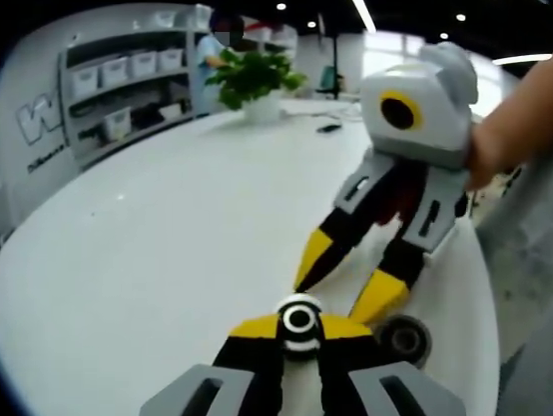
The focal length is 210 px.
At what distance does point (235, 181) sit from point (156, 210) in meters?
0.14

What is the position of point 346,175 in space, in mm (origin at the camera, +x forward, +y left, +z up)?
(329, -113, 54)

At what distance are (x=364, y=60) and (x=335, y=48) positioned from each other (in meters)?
3.27

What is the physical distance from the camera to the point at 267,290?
6.36 inches

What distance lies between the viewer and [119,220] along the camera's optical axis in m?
0.27

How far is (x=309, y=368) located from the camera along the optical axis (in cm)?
10.4

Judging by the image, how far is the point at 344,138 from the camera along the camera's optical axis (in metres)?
0.53

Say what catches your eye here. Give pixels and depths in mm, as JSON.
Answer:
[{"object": "wheel", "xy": [298, 321], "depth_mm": 114}]

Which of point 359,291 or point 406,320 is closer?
point 406,320

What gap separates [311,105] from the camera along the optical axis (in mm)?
1212

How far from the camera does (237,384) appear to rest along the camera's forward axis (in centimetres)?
5.1

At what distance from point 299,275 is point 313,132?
530 millimetres

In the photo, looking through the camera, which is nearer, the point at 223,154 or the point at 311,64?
the point at 223,154

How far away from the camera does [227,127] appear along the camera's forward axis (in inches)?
30.87

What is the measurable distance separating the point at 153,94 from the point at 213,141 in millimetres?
2295

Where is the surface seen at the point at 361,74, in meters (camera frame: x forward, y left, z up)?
(3.981, -1.903, 3.169)

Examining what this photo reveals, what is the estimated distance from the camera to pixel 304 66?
430.4 centimetres

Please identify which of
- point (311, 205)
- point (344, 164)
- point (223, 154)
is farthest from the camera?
point (223, 154)
